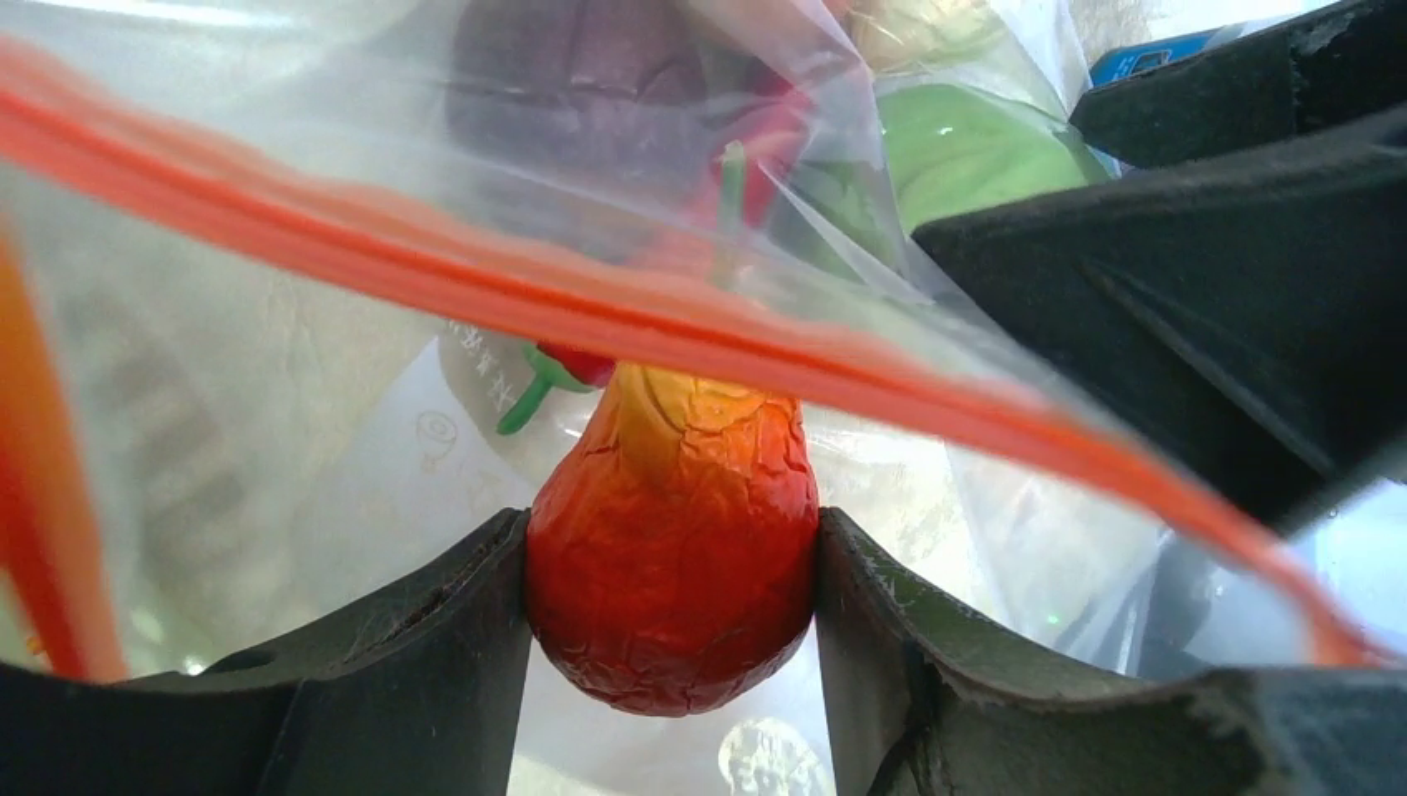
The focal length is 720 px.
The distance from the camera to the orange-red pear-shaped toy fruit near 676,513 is 0.114 meters.
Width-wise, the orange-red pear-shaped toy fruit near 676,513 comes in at 0.050 meters.
